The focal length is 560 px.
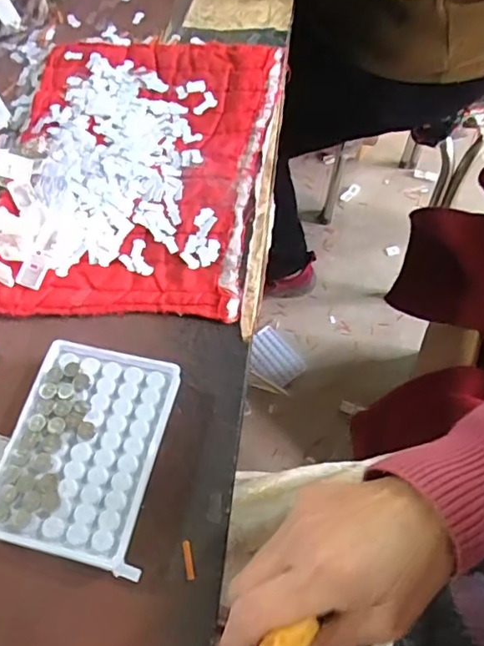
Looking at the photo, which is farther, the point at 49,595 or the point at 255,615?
the point at 49,595

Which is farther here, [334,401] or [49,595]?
[334,401]

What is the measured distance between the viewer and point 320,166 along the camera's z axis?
1434 millimetres

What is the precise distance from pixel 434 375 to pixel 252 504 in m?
0.279

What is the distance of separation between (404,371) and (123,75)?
0.860 m

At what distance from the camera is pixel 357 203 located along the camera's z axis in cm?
136.9

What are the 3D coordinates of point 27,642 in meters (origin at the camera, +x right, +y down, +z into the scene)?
(-0.126, 0.187, 0.330)

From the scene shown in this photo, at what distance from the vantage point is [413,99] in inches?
31.23

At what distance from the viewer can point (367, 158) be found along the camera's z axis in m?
1.421

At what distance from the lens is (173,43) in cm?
57.6

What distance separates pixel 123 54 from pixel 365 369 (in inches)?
32.02

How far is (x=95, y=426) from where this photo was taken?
1.204 feet

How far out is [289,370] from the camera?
1.165m

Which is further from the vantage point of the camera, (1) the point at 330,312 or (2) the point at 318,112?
(1) the point at 330,312

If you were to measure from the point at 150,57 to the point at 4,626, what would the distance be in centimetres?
49.7

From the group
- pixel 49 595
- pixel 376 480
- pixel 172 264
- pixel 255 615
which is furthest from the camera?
pixel 172 264

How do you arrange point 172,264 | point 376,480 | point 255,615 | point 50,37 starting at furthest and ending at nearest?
point 50,37
point 172,264
point 376,480
point 255,615

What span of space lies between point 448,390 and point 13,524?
46.0cm

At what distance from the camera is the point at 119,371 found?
0.385m

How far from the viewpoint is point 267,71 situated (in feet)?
1.750

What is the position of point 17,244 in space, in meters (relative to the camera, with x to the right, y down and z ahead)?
(-0.177, -0.062, 0.438)

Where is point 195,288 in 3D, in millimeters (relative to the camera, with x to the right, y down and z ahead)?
(-36, -27, 429)

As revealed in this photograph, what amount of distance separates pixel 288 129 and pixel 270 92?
0.387m
